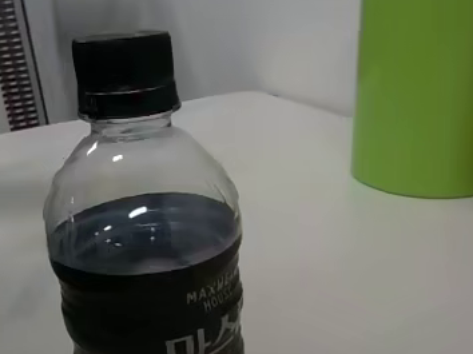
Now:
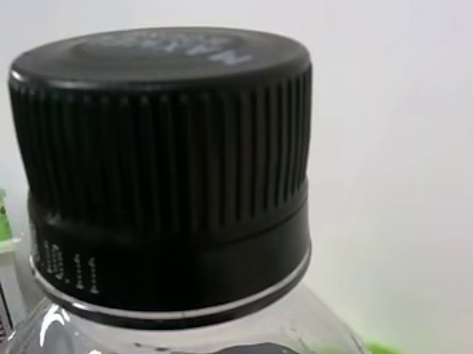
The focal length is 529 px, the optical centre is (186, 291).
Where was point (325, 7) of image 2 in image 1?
out of view
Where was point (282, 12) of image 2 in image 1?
out of view
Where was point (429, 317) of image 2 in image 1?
out of view
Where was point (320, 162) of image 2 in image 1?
out of view
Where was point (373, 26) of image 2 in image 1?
out of view
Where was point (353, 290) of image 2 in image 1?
out of view
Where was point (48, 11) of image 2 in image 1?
out of view
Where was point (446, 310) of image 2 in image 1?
out of view
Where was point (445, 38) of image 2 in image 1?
out of view
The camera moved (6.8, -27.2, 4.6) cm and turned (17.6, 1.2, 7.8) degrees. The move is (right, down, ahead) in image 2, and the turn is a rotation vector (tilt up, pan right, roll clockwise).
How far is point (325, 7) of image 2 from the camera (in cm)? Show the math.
In image 1: out of view, so can't triangulate
Depth by eye ≈ 47.1 cm
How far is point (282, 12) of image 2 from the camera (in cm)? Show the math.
In image 1: out of view, so can't triangulate
Depth by eye ≈ 52.0 cm
